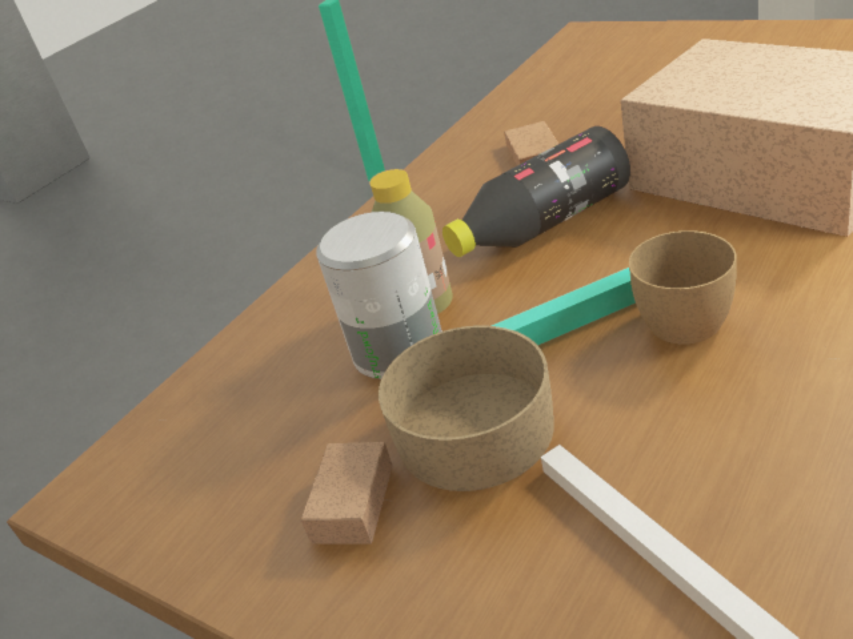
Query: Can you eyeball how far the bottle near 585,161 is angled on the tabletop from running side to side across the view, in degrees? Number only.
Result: 33
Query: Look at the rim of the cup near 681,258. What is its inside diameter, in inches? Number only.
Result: 3
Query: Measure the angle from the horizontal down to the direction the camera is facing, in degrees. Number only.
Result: 35
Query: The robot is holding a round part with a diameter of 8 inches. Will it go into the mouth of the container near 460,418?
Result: no
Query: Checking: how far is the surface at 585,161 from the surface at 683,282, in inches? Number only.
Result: 6
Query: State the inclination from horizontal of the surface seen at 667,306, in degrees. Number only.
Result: 87
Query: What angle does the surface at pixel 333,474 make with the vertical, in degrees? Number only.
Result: 90
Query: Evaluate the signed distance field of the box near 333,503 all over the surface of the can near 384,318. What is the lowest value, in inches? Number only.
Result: 3
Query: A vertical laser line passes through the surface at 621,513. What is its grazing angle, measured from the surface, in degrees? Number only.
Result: 89
